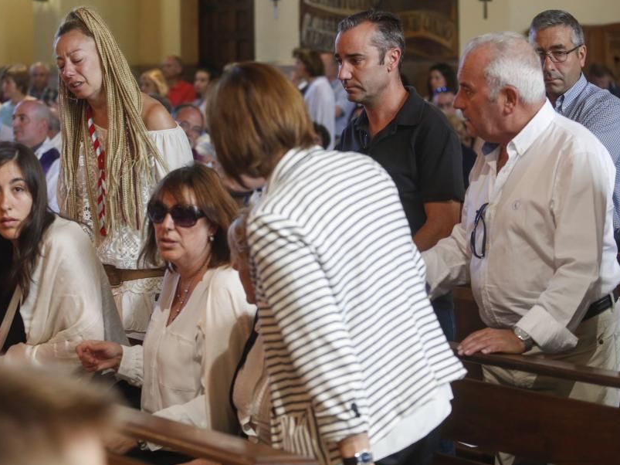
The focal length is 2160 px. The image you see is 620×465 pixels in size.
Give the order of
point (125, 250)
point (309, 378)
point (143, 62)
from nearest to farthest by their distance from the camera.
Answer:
point (309, 378) < point (125, 250) < point (143, 62)

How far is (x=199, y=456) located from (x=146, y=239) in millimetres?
2719

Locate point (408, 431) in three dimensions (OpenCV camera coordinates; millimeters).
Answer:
(212, 426, 4639)

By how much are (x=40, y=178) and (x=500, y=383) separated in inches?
65.7

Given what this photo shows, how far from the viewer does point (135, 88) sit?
7599mm

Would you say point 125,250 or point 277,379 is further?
point 125,250

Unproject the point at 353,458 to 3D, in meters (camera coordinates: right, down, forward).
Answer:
(0.09, 0.46, 4.37)

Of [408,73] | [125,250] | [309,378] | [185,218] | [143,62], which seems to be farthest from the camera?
[143,62]

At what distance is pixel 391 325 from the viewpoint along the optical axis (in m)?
4.54

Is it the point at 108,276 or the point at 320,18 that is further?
the point at 320,18

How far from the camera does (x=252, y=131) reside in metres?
4.51

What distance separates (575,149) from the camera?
19.8 ft

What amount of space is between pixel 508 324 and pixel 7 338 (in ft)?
5.69

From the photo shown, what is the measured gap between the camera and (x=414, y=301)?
4.68 m

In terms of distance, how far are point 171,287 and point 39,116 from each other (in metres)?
8.02

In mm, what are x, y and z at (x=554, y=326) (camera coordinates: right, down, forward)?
(660, 253, 5841)

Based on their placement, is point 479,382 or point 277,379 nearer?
point 277,379

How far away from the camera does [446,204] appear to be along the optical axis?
7.14 m

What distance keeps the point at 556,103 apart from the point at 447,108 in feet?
31.4

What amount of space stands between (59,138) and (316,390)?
9.67 metres

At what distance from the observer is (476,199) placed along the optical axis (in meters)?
6.65

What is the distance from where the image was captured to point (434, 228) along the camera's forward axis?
280 inches

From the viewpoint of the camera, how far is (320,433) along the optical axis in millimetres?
4463
